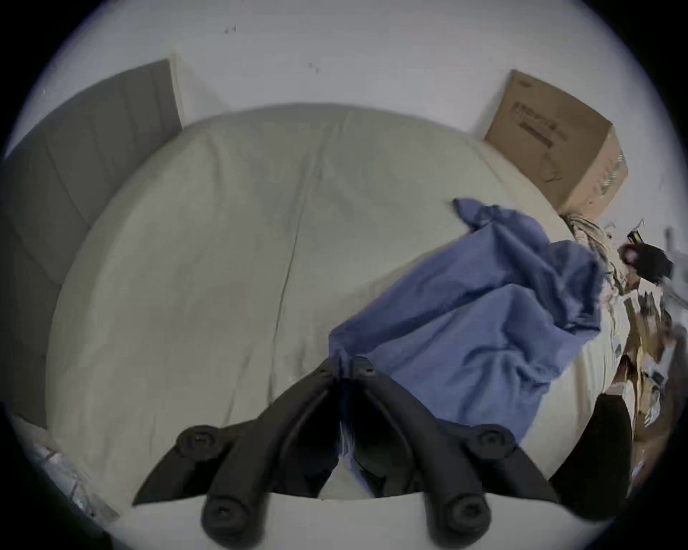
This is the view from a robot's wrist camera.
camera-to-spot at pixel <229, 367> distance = 14 cm
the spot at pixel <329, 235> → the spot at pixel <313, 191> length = 9 cm
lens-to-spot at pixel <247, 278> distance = 19 cm
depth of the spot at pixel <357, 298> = 19 cm
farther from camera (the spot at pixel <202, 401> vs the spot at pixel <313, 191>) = The spot at pixel <313, 191>
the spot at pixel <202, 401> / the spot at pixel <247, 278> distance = 13 cm
